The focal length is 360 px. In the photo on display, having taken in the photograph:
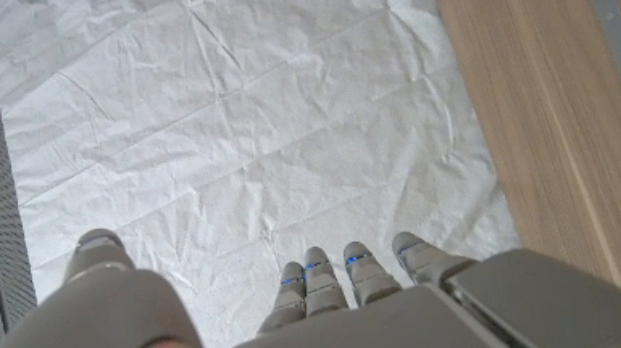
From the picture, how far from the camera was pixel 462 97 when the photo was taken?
581 mm

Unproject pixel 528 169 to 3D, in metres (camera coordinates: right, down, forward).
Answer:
(0.247, 0.000, 0.472)

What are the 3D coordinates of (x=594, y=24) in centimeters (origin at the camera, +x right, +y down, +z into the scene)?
(20.5, -9.8, 32.3)

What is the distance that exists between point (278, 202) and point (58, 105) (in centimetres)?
48.7

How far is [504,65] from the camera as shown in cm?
46.4

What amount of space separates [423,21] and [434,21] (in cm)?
1.5

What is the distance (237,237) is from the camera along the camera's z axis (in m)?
0.580

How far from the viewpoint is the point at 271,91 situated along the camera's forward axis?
61.2 cm

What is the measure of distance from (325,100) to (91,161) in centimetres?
44.9

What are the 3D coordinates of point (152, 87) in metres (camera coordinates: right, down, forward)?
(-0.293, -0.145, 0.641)

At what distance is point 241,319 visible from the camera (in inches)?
21.96

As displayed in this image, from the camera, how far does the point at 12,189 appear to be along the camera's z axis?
140.5 centimetres

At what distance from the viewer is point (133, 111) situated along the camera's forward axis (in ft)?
2.095

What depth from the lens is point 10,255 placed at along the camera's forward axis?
50.72 inches

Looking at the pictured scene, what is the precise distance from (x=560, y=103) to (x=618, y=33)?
0.088 metres

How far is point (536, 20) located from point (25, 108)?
84.2 cm

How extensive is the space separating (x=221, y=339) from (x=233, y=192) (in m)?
0.229

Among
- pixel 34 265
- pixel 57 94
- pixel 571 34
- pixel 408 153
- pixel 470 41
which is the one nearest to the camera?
pixel 571 34

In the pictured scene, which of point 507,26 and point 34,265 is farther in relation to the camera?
point 34,265

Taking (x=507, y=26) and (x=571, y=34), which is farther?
(x=507, y=26)

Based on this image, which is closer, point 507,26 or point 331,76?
point 507,26

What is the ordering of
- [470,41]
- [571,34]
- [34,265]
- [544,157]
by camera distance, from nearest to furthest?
[571,34], [544,157], [470,41], [34,265]

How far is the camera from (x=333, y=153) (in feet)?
1.923
